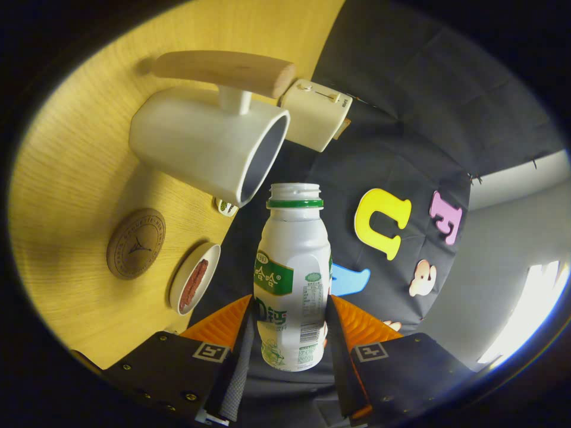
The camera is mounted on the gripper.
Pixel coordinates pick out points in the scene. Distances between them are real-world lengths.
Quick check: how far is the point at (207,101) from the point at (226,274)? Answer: Somewhere around 78.1 centimeters.
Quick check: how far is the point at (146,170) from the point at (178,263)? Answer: Somewhere around 21.1 centimeters.
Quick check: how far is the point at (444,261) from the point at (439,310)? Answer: Somewhere around 49.8 centimeters.
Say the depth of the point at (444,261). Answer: 96.9 centimeters, roughly.
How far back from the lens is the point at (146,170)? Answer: Around 14.5 centimeters.
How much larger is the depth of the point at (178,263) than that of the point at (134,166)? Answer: 16.5 centimeters more distance.
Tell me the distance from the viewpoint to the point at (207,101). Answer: About 8.9 centimeters.
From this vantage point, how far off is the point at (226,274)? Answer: 75.2 centimeters or so.
